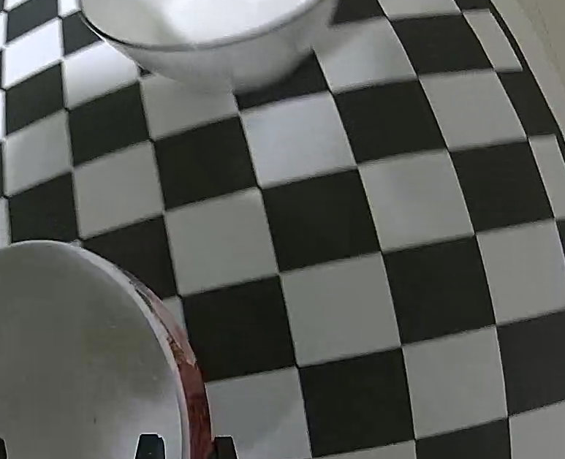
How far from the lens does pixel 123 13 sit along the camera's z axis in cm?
20.6

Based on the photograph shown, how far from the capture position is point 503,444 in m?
0.172

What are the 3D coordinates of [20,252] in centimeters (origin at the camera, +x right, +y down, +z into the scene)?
(-8.6, 0.5, 13.1)

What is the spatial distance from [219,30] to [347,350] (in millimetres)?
175

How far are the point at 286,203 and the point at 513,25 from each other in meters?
0.179

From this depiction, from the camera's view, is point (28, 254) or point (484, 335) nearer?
point (28, 254)

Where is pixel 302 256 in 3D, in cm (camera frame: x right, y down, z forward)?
(0.9, 1.1, 19.7)

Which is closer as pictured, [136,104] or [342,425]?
[342,425]

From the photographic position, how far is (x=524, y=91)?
0.211m

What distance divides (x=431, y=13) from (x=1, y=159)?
0.257 m

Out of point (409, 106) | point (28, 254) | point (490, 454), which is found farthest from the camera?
point (409, 106)

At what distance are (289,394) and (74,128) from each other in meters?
0.175

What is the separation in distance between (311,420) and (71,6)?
0.921 feet

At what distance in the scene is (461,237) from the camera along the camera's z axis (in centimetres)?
19.6

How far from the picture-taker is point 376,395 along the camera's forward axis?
0.181 meters

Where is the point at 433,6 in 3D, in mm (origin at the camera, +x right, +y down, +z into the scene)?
(91, -130, 226)

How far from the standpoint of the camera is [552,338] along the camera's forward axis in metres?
0.182

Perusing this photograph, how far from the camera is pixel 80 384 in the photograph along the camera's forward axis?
0.143 meters

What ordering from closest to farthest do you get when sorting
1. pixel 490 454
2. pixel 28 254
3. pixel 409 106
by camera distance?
pixel 28 254, pixel 490 454, pixel 409 106

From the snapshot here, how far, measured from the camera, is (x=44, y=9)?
0.249m

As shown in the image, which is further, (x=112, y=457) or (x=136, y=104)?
(x=136, y=104)

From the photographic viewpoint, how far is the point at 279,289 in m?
0.194

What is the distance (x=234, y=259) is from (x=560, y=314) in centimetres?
15.8
